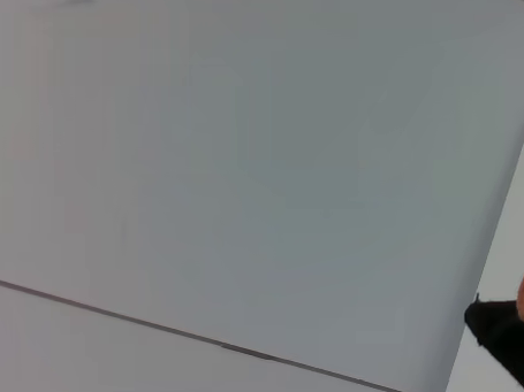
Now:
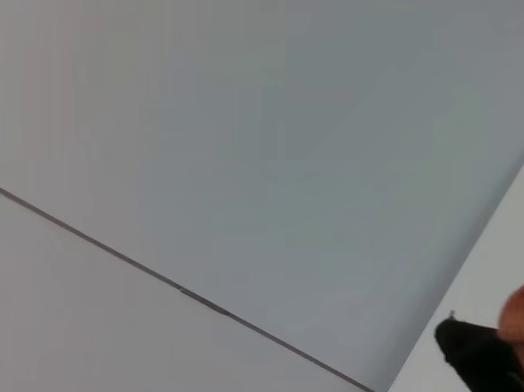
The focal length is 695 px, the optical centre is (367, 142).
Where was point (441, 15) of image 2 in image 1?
[409, 22]
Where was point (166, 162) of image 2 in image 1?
[178, 226]
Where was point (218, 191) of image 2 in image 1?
[234, 242]
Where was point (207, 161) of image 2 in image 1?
[218, 216]
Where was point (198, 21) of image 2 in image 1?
[177, 85]
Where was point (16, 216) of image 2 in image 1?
[49, 312]
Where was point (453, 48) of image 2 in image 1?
[428, 51]
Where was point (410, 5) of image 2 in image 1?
[377, 19]
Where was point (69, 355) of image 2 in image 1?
out of view
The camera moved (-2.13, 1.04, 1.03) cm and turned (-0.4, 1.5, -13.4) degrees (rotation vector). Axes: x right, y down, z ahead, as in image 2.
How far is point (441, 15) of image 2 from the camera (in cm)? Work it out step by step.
Same point in image 1: (409, 22)
Lens distortion: small
Without the rotation = (409, 22) rotated by (0.4, -1.5, 13.4) degrees = (418, 28)
Parallax in x = 418 - 441 = -23 px
Pixels from centre = 418 - 367 = 51 px
Depth = (focal length * move right - pixels from centre * move ahead) / parallax = (695 * (-2.13) - 51 * 1.03) / (-23) = (-1480.35 - 52.53) / (-23) = -1532.88 / (-23) = 66.6 cm
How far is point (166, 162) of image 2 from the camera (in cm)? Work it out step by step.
Same point in image 1: (178, 226)
Lens distortion: small
Without the rotation = (178, 226) rotated by (0.4, -1.5, 13.4) degrees = (145, 173)
Parallax in x = 145 - 166 = -21 px
Pixels from centre = 145 - 367 = -222 px
Depth = (focal length * move right - pixels from centre * move ahead) / parallax = (695 * (-2.13) - (-222) * 1.03) / (-21) = (-1480.35 - (-228.66)) / (-21) = -1251.69 / (-21) = 59.6 cm
